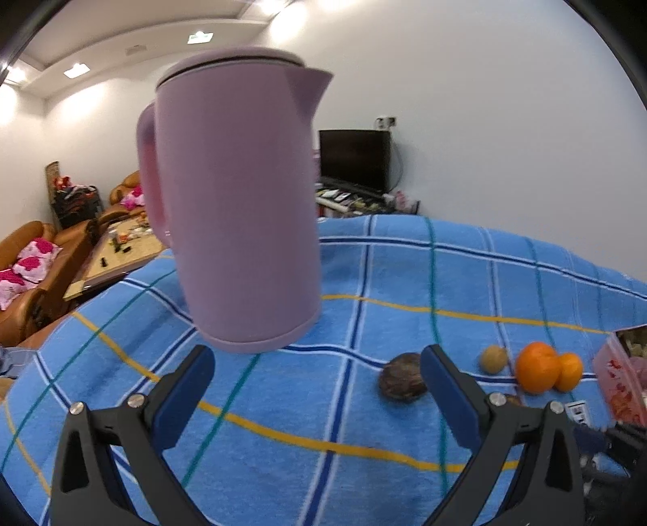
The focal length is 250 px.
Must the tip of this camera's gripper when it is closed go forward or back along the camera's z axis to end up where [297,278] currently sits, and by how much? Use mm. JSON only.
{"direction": "forward", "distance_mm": 63}

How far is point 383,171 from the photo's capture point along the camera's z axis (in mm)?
1526

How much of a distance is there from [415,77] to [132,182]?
3455 millimetres

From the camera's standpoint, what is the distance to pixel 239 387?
0.166m

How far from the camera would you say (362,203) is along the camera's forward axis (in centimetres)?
160.7

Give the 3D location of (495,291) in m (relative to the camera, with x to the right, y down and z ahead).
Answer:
(0.205, 0.016, 0.228)

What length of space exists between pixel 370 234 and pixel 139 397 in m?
0.275

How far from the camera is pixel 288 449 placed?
0.124 m

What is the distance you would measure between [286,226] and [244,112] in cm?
8.3

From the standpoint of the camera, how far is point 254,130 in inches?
4.88

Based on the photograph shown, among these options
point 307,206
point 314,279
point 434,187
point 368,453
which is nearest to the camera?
point 368,453

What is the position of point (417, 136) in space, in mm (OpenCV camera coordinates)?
(657, -913, 1334)

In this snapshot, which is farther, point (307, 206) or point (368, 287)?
point (368, 287)

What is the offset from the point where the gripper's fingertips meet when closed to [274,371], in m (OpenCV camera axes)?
(-0.032, 0.039, 0.052)

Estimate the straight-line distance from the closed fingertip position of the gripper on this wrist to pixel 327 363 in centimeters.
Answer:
5.8

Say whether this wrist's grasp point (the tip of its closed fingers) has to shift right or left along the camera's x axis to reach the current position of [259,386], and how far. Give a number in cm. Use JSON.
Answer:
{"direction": "left", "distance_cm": 4.3}

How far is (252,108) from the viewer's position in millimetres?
116

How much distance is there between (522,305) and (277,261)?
27.4 centimetres

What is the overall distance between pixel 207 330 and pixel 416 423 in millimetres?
182

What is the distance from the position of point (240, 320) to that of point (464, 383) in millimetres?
159

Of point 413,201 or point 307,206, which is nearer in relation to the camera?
point 307,206

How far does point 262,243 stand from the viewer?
163mm

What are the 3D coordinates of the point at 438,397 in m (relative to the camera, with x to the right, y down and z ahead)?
(0.051, 0.050, 0.086)

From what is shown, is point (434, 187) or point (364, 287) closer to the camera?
point (364, 287)

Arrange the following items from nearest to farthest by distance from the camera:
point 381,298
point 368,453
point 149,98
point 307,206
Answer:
point 368,453 < point 307,206 < point 381,298 < point 149,98

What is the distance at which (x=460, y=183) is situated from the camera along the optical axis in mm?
1212

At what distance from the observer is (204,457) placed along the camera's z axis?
11.3 centimetres
